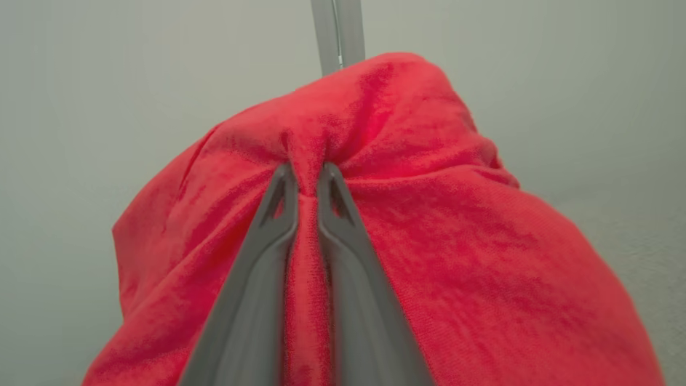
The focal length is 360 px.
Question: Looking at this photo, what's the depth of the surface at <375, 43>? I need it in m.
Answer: Roughly 0.550m.

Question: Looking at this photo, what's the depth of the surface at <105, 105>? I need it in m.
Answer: Roughly 0.452m.

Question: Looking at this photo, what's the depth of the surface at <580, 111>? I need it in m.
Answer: Roughly 0.764m.

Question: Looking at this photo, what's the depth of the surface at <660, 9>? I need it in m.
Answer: Roughly 0.707m.

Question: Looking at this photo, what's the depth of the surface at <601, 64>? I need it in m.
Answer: Roughly 0.722m.

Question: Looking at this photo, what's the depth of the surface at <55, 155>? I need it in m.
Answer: Roughly 0.458m.

